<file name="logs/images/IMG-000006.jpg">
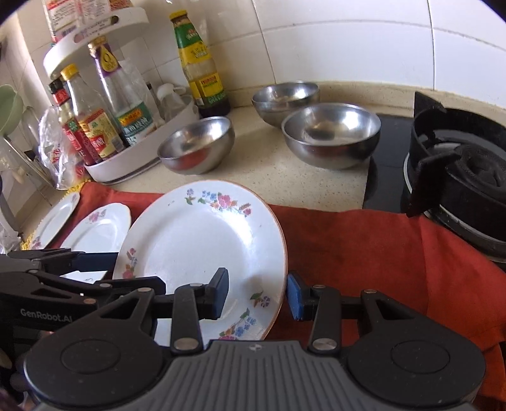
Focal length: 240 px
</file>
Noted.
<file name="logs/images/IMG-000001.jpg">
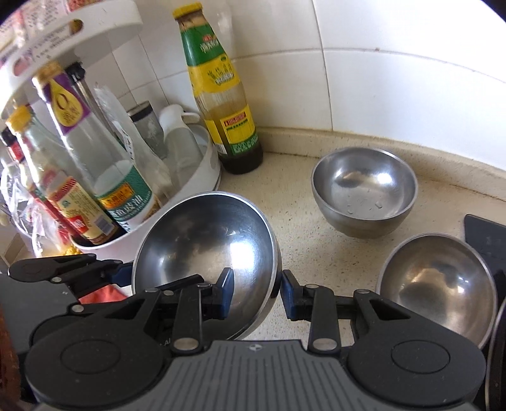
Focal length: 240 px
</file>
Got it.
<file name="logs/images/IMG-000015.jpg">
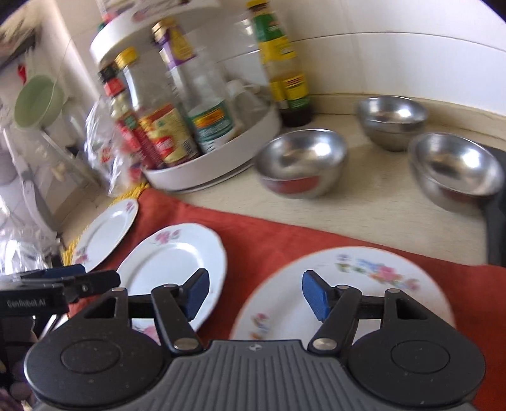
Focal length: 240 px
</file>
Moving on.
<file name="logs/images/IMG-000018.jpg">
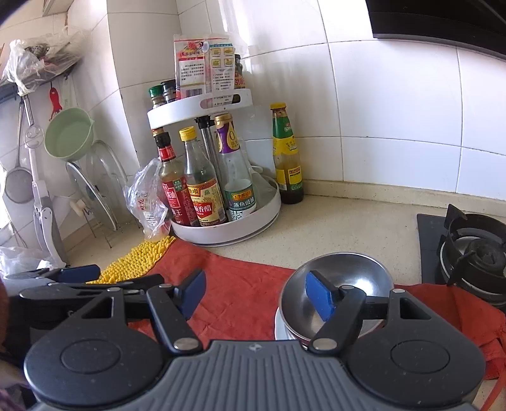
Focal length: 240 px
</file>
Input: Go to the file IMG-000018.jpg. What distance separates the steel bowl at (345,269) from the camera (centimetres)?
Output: 24.5
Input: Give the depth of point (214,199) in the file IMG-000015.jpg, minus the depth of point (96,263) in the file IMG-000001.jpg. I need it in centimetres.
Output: 19.7
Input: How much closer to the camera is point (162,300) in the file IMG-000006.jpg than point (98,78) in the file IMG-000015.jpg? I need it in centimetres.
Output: 28.1
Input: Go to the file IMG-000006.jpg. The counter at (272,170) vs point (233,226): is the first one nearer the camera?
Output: no
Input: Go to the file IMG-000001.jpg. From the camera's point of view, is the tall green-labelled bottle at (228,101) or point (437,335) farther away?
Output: tall green-labelled bottle at (228,101)
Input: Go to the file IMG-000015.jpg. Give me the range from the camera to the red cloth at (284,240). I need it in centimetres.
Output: 24.4
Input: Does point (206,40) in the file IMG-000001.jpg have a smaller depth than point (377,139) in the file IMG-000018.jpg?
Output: yes
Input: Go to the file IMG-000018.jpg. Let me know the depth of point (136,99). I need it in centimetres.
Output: 50.8
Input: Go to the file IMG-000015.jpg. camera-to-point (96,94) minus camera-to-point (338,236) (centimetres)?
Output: 16.6
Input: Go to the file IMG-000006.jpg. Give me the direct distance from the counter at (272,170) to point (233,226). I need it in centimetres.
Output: 14.2
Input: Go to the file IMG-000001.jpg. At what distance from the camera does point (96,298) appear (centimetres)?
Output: 25.9
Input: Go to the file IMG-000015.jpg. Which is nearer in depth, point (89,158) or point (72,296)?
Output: point (72,296)
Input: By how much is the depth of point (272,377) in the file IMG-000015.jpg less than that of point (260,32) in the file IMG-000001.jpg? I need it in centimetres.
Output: 19.6
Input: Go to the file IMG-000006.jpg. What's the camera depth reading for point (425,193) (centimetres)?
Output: 15.0
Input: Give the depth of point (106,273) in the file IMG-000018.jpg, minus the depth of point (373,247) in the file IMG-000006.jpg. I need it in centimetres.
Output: 28.8
